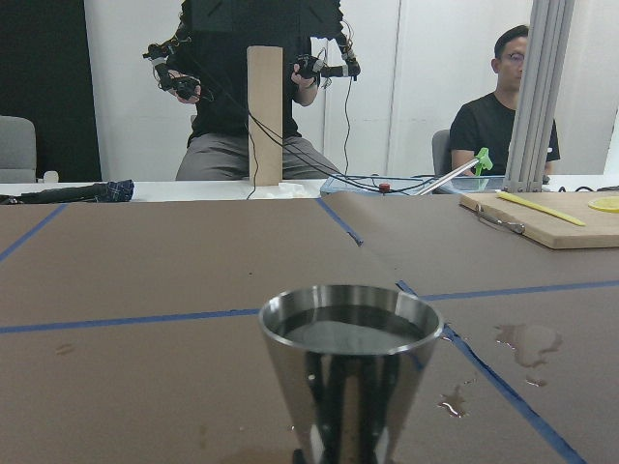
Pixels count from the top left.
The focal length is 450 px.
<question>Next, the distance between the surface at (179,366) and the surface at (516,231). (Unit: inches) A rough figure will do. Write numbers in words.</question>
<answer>nineteen inches</answer>
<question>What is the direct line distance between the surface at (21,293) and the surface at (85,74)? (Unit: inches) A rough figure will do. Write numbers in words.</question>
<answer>eighty-four inches</answer>
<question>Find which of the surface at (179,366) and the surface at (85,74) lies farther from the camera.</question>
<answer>the surface at (85,74)</answer>
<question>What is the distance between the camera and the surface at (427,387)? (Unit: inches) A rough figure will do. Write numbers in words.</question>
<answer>twelve inches</answer>
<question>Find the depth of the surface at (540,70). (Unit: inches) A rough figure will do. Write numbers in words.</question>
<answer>thirty inches</answer>
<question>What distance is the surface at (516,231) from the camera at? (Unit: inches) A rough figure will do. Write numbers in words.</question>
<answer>twenty-four inches</answer>
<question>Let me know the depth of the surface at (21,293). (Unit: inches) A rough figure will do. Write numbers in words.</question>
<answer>sixteen inches</answer>
